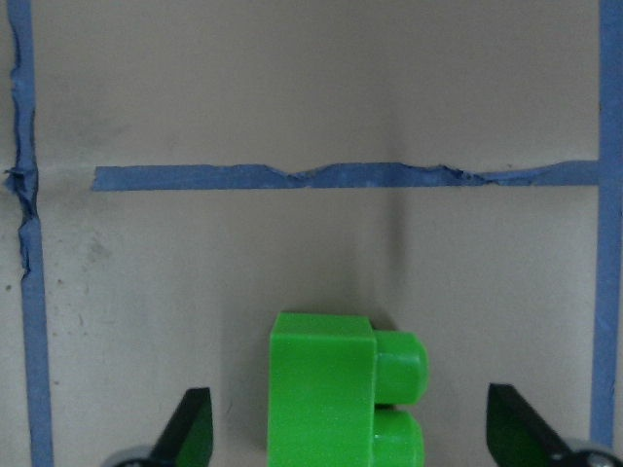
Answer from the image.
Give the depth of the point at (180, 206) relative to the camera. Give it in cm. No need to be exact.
Roughly 19 centimeters from the viewpoint.
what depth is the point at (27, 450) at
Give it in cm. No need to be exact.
20 centimeters or so.
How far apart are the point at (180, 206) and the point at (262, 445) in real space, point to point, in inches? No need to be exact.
~4 inches
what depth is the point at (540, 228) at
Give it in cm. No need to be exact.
About 19 centimeters.
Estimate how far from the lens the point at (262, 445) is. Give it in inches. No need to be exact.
The point at (262, 445) sits about 8 inches away.
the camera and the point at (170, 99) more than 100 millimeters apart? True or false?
true
